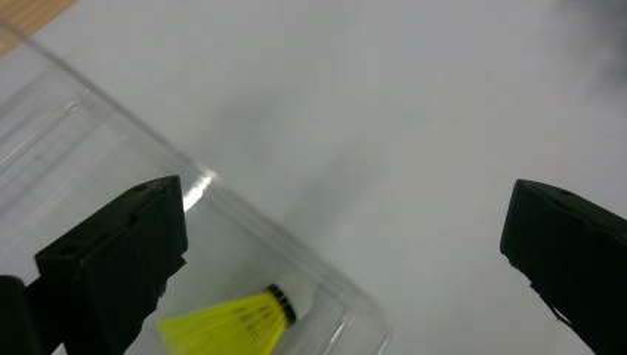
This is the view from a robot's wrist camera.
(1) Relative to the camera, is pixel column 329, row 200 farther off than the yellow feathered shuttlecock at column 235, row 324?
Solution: yes
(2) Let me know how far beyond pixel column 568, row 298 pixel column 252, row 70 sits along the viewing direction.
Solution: 0.185 meters
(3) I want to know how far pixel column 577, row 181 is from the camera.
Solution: 0.258 meters
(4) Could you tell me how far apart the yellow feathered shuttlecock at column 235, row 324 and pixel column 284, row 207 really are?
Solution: 0.083 meters
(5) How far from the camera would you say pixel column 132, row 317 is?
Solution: 0.065 meters
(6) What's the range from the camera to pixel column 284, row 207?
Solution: 0.229 meters
